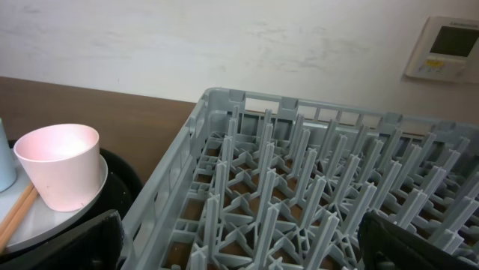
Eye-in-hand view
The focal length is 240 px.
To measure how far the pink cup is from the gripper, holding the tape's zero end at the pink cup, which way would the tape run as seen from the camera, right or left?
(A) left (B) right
B
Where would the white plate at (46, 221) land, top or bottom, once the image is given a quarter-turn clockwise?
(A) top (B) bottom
A
